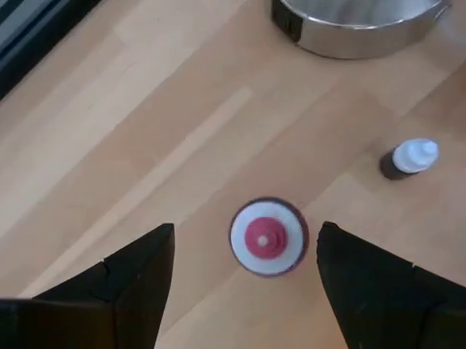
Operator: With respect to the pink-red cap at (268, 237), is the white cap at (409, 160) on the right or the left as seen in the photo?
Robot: right
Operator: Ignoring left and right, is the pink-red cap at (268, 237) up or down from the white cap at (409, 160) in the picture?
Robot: down
